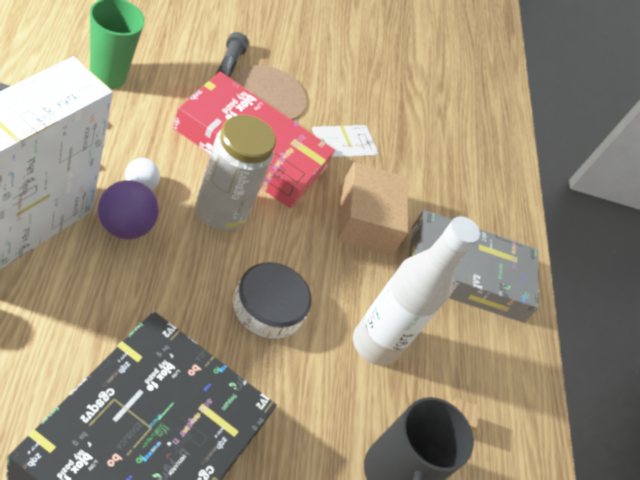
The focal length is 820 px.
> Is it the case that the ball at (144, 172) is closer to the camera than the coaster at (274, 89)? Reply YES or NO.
YES
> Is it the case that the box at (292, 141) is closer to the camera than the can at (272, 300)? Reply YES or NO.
NO
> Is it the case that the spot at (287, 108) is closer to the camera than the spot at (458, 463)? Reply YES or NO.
NO
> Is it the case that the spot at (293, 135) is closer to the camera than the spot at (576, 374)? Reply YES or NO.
YES
